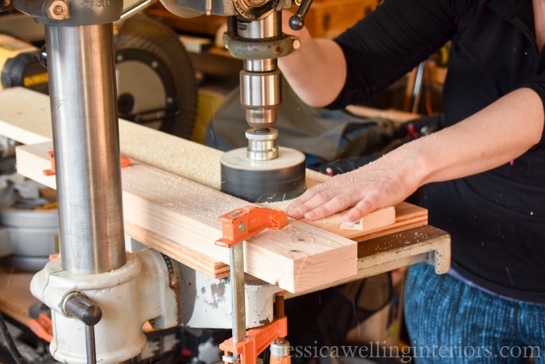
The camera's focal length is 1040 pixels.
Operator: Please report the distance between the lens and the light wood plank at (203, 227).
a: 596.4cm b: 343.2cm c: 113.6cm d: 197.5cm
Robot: c
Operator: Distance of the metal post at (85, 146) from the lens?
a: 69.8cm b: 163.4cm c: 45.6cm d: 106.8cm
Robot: d
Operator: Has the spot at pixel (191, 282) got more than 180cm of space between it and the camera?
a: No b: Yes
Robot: a
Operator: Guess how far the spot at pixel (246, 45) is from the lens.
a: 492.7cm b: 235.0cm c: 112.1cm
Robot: c
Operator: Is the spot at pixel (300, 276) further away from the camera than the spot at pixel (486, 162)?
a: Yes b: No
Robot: b
